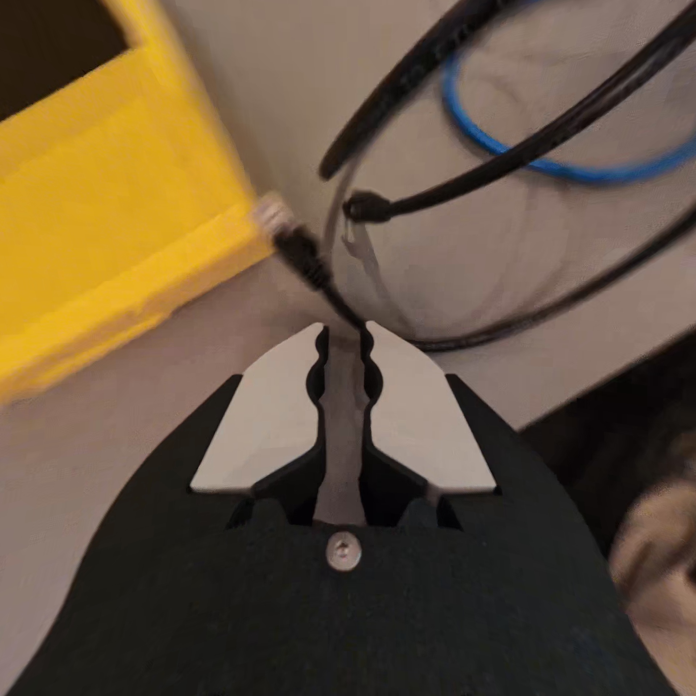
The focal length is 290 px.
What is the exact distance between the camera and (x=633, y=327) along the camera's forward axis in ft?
0.553

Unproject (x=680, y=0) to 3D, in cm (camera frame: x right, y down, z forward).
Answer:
(18.9, -19.7, 16.6)

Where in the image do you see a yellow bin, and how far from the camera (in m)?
(113, 188), 0.167 m

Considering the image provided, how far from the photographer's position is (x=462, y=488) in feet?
0.204

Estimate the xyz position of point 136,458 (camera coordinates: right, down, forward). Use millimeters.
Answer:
(-123, 65, 170)

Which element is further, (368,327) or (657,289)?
(657,289)

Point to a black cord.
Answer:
(301, 252)

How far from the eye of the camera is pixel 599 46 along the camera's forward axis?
0.167 m

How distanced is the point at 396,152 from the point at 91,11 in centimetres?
16.5

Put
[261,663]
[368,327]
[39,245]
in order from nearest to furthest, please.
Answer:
[261,663] < [368,327] < [39,245]

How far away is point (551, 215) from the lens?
0.169 metres

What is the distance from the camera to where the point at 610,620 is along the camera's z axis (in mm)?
45

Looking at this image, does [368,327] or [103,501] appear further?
[103,501]

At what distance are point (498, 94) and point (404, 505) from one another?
22.0 centimetres

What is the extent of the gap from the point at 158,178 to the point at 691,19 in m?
0.219

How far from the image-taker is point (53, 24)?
0.464 feet

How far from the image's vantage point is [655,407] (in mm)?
246

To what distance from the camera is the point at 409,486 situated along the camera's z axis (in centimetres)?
6.6

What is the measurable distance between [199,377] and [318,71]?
18.9 cm
